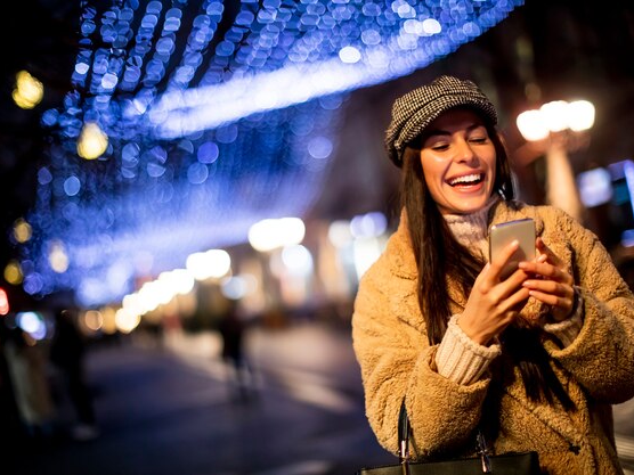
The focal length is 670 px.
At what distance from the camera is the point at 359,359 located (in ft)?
7.11

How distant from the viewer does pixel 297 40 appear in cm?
1139

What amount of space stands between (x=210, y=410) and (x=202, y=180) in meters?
14.0

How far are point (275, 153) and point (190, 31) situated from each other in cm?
1679

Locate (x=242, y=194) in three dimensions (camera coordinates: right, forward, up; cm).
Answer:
(-337, 3041, 196)

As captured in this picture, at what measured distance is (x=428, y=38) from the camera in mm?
13758

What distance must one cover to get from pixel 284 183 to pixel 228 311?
15.8 m

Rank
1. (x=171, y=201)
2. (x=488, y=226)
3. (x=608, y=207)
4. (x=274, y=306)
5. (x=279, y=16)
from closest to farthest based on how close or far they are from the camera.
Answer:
(x=488, y=226) < (x=279, y=16) < (x=608, y=207) < (x=171, y=201) < (x=274, y=306)

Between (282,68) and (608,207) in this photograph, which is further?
(608,207)

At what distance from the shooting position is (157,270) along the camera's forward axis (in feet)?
204

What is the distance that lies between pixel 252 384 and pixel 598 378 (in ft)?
42.6

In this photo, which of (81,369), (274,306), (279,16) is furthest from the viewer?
(274,306)

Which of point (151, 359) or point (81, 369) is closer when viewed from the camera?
point (81, 369)

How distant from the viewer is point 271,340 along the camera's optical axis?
26.4 m

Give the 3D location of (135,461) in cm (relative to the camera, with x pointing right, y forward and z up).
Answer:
(-253, 938, -313)

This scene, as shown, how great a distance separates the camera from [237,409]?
1237cm

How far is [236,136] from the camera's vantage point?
19.0 meters

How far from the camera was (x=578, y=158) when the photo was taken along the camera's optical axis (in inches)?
629

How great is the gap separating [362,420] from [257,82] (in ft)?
24.7

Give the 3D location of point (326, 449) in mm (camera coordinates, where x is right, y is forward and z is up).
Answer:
(116, 8070, -2542)

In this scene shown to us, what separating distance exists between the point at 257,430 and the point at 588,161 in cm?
1054

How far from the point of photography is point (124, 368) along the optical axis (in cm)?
2917

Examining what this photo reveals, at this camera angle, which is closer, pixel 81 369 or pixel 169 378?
pixel 81 369
